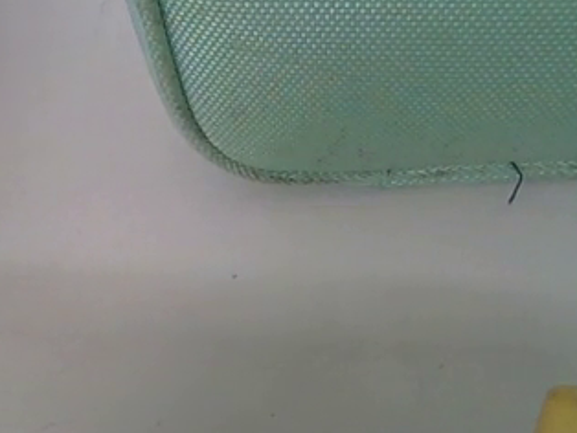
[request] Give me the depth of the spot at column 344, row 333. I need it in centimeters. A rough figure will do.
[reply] 18 centimeters
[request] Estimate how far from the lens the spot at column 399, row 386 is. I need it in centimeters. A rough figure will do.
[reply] 17 centimeters
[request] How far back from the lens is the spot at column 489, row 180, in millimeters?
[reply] 196 millimeters
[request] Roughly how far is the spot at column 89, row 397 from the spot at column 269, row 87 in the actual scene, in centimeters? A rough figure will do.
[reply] 9 centimeters
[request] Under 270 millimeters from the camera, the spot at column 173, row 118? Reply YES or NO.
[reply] YES
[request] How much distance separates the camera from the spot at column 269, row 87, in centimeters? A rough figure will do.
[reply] 16 centimeters
